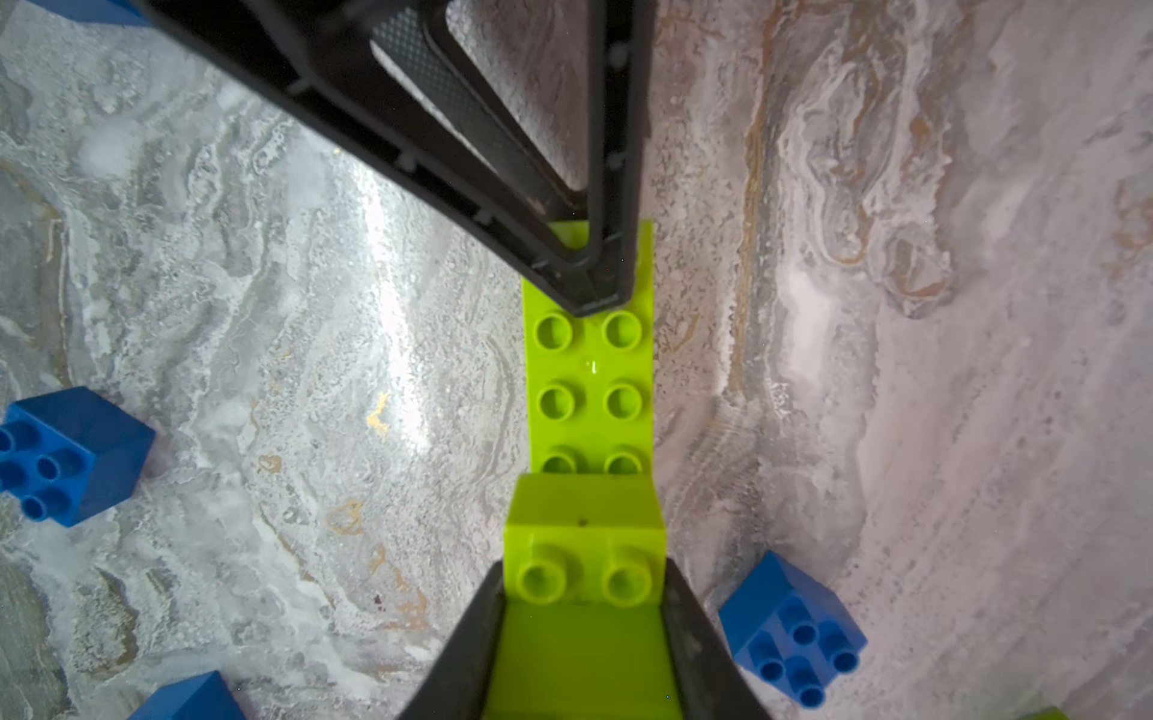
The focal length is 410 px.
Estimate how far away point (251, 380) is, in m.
0.148
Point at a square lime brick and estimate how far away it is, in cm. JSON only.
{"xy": [582, 661], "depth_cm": 7.0}
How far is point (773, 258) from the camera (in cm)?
13.0
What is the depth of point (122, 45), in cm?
12.8
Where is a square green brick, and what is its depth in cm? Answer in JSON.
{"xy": [586, 541], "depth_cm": 7.8}
